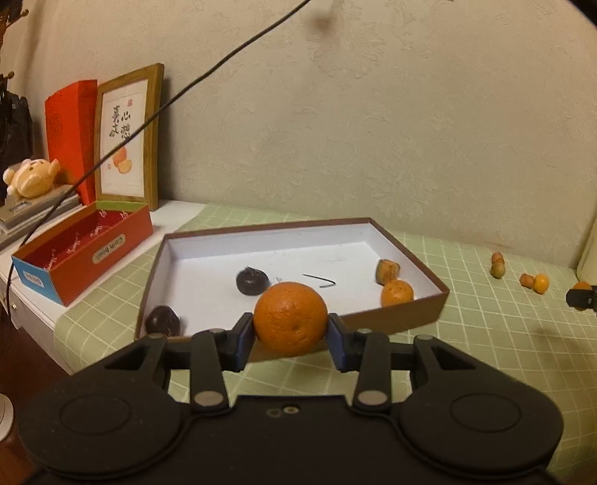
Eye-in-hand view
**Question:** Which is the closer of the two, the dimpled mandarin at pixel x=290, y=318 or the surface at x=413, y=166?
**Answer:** The dimpled mandarin at pixel x=290, y=318.

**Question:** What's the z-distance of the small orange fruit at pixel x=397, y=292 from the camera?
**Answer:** ~0.299 m.

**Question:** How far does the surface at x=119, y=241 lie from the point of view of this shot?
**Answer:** ~0.392 m.

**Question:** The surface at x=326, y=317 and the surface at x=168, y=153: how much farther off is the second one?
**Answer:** ~0.466 m.

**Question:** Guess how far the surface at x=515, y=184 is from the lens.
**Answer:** ~0.412 m.

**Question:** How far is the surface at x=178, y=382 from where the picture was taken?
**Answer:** ~0.221 m.

